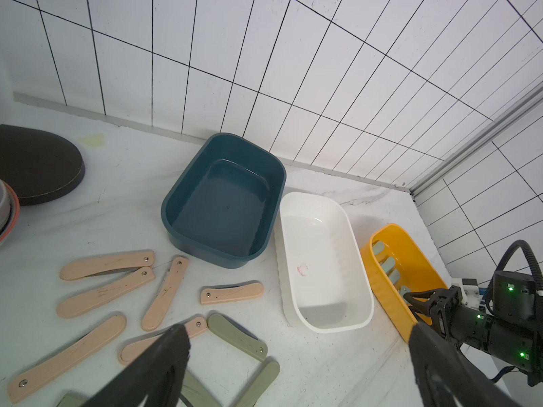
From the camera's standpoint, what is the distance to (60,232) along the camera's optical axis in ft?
1.100

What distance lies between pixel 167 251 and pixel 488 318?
513 mm

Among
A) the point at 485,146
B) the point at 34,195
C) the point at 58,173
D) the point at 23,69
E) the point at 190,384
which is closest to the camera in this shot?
the point at 190,384

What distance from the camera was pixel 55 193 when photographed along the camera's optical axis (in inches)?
13.62

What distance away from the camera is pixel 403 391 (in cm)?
38.7

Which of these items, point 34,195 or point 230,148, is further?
point 230,148

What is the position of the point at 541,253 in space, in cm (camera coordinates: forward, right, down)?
(49.8, 66.5, 11.5)

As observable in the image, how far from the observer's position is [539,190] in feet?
1.683

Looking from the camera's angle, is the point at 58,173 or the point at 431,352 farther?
the point at 58,173

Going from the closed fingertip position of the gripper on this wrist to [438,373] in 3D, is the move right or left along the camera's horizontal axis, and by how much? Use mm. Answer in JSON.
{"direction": "right", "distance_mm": 45}

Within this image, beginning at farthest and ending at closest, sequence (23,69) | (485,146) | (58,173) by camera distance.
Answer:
1. (485,146)
2. (23,69)
3. (58,173)

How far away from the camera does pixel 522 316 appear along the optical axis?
279mm

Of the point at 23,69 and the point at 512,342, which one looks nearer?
the point at 512,342

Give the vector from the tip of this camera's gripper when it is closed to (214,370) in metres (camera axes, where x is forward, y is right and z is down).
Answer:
(0.217, -0.083, 0.158)

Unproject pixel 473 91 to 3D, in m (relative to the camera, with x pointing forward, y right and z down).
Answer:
(0.524, 0.505, -0.264)

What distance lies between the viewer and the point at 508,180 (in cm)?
57.3

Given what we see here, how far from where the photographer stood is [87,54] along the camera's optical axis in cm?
40.7

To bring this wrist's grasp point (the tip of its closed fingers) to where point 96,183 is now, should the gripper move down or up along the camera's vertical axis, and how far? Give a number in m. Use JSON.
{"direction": "up", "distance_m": 0.080}

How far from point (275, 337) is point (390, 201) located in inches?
21.18

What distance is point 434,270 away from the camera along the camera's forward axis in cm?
49.4

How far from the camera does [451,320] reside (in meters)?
0.363

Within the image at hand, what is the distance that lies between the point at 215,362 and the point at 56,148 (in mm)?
373

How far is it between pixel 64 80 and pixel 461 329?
2.562 ft

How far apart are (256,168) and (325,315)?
311 mm

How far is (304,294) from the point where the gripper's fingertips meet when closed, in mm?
343

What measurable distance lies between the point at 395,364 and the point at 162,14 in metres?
0.689

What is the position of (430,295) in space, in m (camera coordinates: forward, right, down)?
(0.424, 0.315, 0.172)
